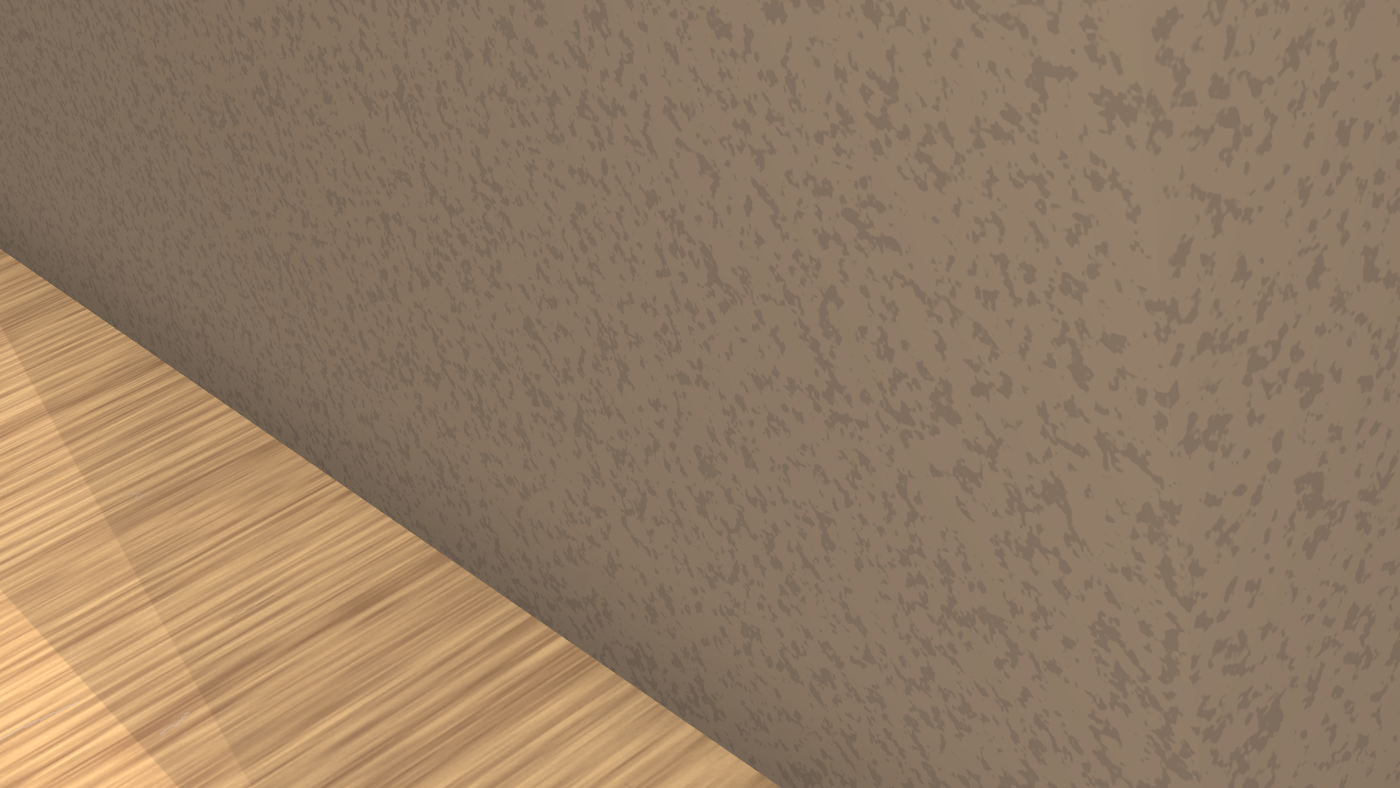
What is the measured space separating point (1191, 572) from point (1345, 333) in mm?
34

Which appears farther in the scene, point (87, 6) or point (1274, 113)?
point (87, 6)

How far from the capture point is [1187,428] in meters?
0.219

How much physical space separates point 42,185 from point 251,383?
135 mm

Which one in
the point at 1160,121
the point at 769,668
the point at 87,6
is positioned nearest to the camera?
the point at 1160,121

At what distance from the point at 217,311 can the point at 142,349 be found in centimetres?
8.8

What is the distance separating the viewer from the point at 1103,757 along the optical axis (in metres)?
0.254

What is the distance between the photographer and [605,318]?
1.043ft

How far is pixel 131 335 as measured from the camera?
56.8cm

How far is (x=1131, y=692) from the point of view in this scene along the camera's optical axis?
24.3 centimetres

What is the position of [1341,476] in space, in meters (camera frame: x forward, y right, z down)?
(0.239, 0.078, 0.010)

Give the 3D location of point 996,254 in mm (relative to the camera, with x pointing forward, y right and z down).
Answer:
(229, 35, -16)

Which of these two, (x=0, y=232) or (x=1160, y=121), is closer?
(x=1160, y=121)

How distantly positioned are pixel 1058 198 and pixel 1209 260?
0.69 inches

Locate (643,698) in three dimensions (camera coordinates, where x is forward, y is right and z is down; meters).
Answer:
(0.371, -0.011, 0.058)

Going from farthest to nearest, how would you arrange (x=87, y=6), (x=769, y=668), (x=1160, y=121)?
1. (x=87, y=6)
2. (x=769, y=668)
3. (x=1160, y=121)

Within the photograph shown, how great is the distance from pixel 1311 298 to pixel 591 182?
0.388ft

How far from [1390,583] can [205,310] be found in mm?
329

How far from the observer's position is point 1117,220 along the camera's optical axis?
21.0 centimetres

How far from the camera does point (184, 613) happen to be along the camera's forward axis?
0.430 m

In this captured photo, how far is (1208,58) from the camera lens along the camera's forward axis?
0.203m

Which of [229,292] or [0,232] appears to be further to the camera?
[0,232]

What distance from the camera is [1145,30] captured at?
19.7 cm
